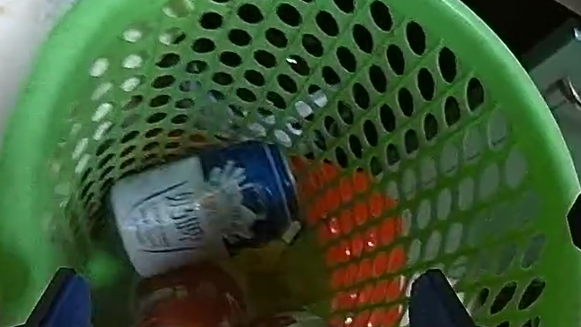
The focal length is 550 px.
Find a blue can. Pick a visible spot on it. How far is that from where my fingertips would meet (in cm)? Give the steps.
Where the fingertips would meet: pixel (249, 279), depth: about 13.1 cm
Blue can: pixel (208, 205), depth: about 32.1 cm
Forward = object depth - fingertip depth = 32.1 - 13.1 = 19.0 cm
Right of the fingertips: about -2.4 cm
Down from the fingertips: about 0.6 cm
Total distance = sqrt(forward^2 + right^2 + down^2) = sqrt(19.0^2 + (-2.4)^2 + 0.6^2) = 19.2 cm
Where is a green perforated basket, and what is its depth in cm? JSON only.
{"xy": [422, 141], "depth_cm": 32.8}
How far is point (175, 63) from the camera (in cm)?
29.1
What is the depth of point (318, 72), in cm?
33.3
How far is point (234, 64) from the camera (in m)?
0.32
